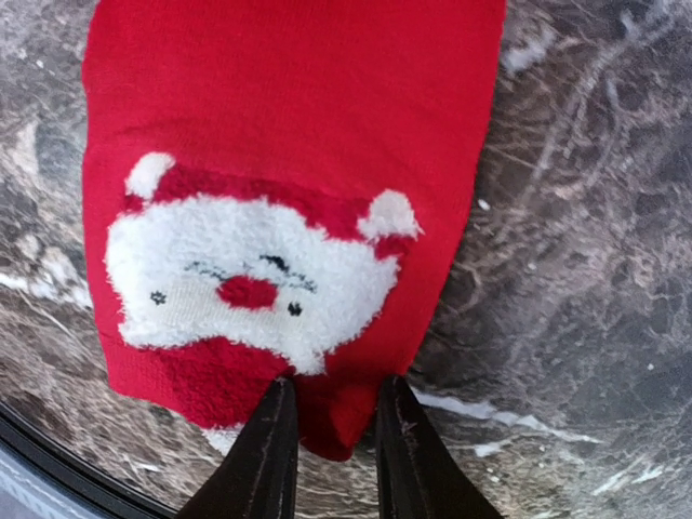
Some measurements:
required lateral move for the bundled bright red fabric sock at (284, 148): Left.
